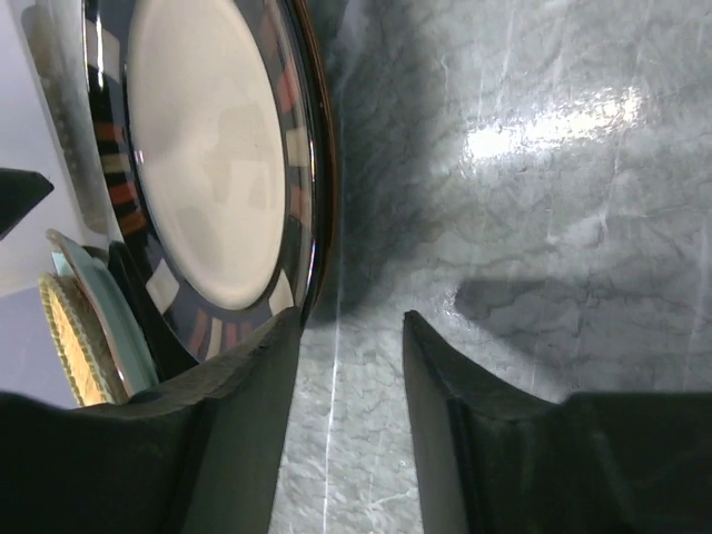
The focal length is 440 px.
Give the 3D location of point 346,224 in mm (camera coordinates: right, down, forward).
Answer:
(-7, -17, 183)

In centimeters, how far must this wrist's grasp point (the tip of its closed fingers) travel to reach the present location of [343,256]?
4.6

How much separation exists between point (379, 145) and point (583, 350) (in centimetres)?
9.5

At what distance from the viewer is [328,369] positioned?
0.731 ft

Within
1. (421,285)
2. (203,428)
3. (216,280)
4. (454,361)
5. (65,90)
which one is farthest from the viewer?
(65,90)

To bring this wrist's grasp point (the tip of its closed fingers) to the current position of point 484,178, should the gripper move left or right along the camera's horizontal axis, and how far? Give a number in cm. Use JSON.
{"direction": "right", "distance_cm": 4.2}

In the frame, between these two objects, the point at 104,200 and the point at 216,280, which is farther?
the point at 104,200

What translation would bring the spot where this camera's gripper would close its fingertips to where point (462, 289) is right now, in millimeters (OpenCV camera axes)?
(39, -10, 0)

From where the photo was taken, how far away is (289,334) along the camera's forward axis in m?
0.127

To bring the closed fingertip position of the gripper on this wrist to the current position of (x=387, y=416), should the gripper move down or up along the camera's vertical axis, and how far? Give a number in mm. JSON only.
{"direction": "down", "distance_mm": 51}

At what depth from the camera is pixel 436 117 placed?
0.453 ft

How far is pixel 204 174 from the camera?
22.2 cm

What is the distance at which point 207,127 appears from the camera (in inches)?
8.21

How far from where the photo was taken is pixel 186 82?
0.210 meters

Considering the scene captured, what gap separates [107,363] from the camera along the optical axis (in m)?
0.306

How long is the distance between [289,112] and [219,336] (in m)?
0.136

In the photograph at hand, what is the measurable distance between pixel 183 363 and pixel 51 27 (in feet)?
1.185

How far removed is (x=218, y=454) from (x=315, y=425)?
0.191 m

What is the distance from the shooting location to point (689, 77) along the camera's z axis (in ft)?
0.299

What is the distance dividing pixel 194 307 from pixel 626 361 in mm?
219

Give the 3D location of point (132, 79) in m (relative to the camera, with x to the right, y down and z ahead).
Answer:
(-0.130, -0.104, 0.243)

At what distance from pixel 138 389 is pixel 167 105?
0.596ft

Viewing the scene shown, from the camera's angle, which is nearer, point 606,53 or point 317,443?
point 606,53

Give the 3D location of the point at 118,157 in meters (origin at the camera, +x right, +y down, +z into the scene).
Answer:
(-0.154, -0.067, 0.273)

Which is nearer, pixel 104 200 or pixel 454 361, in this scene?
pixel 454 361

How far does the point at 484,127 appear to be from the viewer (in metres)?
0.127

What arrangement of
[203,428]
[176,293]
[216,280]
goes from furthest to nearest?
[176,293] > [216,280] > [203,428]
